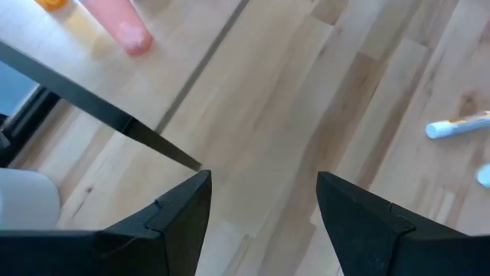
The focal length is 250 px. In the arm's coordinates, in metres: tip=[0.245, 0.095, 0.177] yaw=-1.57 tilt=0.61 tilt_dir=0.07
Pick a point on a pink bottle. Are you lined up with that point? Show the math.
Pink bottle: pixel (115, 14)
Going straight down, the gripper lands at: (263, 197)
Offset right in the image ≈ -0.087 m
Offset up in the image ≈ 0.097 m
Image right, in the arm's axes = (cos(yaw), sin(yaw)) = (cos(-1.57), sin(-1.57)) = (0.001, -1.000)
Image up, in the arm's axes = (-sin(yaw), cos(yaw)) = (1.000, 0.001)
Move = offset right · image right + offset up · image up = -0.087 · (0.001, -1.000) + 0.097 · (1.000, 0.001) = (0.097, 0.087) m
Goal = tip + move = (0.245, 0.095) + (0.097, 0.087) = (0.342, 0.182) m
Length of the move = √(0.097² + 0.087²) = 0.130 m
Lined up (within 0.02 m)? 0.130 ≥ 0.02, so no
